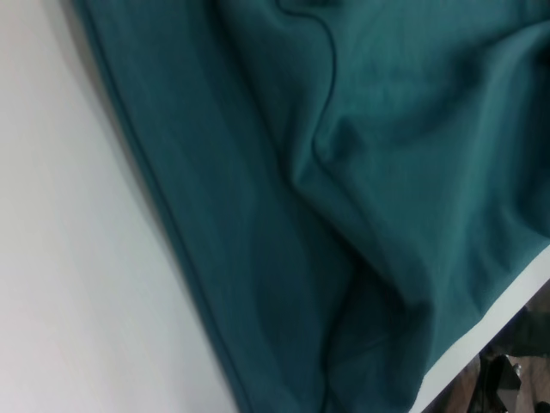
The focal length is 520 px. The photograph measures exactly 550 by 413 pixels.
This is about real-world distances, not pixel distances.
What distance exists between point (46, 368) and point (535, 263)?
0.334 meters

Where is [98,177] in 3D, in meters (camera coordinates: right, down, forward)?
(-0.053, -0.010, 0.162)

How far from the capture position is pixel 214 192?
18.9 cm

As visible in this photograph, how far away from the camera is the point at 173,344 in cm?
17.7

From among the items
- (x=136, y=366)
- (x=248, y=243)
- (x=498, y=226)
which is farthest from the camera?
(x=498, y=226)

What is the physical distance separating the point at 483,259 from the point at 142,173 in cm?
21.5

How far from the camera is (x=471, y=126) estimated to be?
0.263 metres

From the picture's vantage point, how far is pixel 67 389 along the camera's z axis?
152 mm

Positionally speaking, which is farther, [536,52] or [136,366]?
[536,52]

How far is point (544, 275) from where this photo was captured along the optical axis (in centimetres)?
38.2

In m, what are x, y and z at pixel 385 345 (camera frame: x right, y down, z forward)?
(0.046, 0.054, 0.209)

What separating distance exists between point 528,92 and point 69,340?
0.354 metres

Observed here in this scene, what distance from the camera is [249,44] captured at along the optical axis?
193 millimetres

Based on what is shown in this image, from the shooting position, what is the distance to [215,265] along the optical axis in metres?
0.189

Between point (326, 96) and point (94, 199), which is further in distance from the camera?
point (326, 96)

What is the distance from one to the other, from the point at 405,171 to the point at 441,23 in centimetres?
12.7

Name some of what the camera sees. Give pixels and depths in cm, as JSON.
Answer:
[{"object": "shirt", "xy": [361, 172], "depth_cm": 21.4}]

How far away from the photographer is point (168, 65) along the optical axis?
0.178 meters
